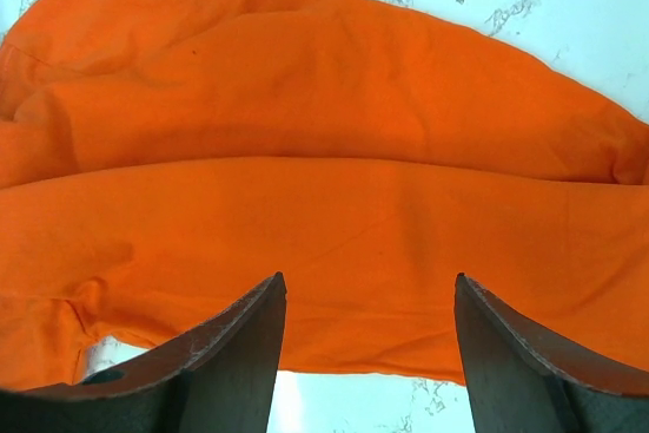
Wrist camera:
Question: Test item: indicate whether the cloth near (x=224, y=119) is located left or right of the gripper.
Answer: Left.

Question: how far away is the cloth from the camera in this shot
(in cm) Roughly is fine. Say it as you would aloud.
Answer: Twenty-eight centimetres.

